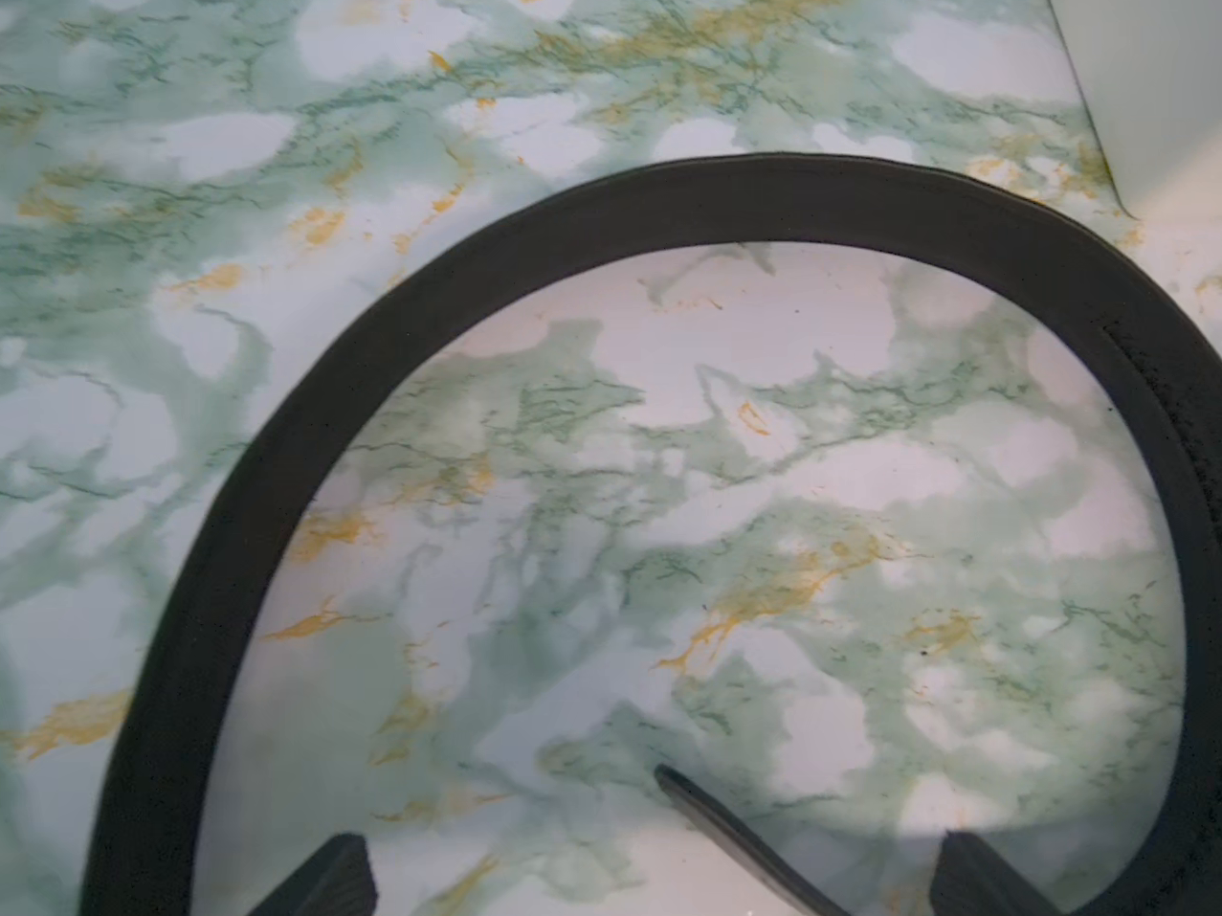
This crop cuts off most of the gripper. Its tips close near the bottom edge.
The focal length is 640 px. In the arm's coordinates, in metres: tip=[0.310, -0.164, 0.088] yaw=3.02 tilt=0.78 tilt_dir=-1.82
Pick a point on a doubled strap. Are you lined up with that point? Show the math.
Doubled strap: at (1212, 860)
Going straight down, the gripper lands at: (599, 808)
Error right in the image ~ 0.153 m
Error up in the image ~ -0.013 m
Image right, in the arm's axes = (cos(yaw), sin(yaw)) = (cos(3.02), sin(3.02)) = (-0.993, 0.121)
Image up, in the arm's axes = (-sin(yaw), cos(yaw)) = (-0.121, -0.993)
Move = error right * image right + error up * image up = 0.153 * (-0.993, 0.121) + (-0.013) * (-0.121, -0.993) = (-0.150, 0.031) m
Goal = tip + move = (0.310, -0.164) + (-0.150, 0.031) = (0.160, -0.133) m
Distance to move = sqrt((-0.150)**2 + 0.031**2) = 0.153 m
Lined up (within 0.02 m)? 0.153 >= 0.02, so no
